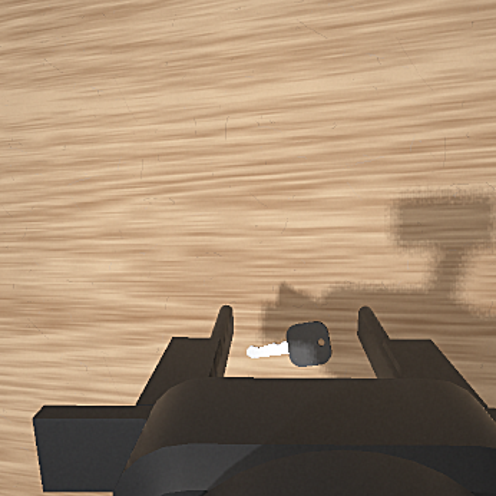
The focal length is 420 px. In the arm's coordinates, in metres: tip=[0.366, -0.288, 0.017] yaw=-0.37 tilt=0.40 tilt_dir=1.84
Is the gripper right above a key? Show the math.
Key: at (300, 346)
Spot straight below the gripper: (318, 312)
Gap right in the picture ≈ -0.010 m
Gap up in the picture ≈ -0.020 m
Picture right, in the arm's axes = (cos(yaw), sin(yaw)) = (cos(-0.37), sin(-0.37)) = (0.932, -0.362)
Picture up, in the arm's axes = (-sin(yaw), cos(yaw)) = (0.362, 0.932)
Move = gap right · picture right + gap up · picture up = -0.010 · (0.932, -0.362) + (-0.020) · (0.362, 0.932) = (-0.017, -0.015) m
Goal = tip + move = (0.366, -0.288) + (-0.017, -0.015) = (0.349, -0.303) m
Distance to move = √((-0.017)² + (-0.015)²) = 0.023 m
Lined up (within 0.02 m)? 0.023 ≥ 0.02, so no
